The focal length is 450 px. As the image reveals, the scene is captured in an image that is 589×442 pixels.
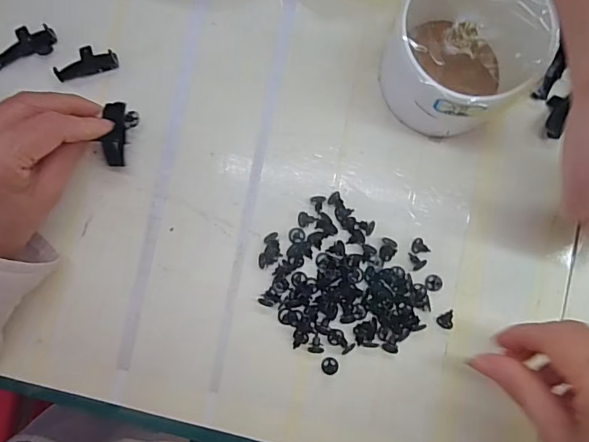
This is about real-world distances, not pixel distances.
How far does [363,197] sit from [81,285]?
0.654 ft

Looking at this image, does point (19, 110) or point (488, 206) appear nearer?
point (19, 110)

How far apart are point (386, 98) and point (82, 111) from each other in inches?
7.80

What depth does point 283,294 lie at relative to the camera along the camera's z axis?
0.990 feet

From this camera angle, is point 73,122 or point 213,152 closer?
point 73,122

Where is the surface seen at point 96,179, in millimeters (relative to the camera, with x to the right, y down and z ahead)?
(-134, -28, 311)

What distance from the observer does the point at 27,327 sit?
0.31 m

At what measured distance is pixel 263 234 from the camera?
0.31 meters

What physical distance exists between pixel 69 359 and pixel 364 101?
262 millimetres

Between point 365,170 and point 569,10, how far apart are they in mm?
152

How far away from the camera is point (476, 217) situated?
304 mm

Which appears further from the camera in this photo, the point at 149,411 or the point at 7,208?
the point at 149,411

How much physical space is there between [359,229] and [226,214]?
0.298ft

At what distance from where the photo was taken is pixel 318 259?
0.30 metres

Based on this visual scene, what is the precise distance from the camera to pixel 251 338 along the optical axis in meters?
0.30

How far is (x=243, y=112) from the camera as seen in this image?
0.31 metres

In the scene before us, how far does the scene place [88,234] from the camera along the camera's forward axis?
312mm

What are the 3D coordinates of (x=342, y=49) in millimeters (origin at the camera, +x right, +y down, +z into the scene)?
(34, -121, 314)

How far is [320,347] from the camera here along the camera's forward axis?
0.30 meters

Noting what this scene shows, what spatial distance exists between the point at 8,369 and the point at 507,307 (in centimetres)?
33.3

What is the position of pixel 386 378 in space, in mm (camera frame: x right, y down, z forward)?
(60, 102, 298)
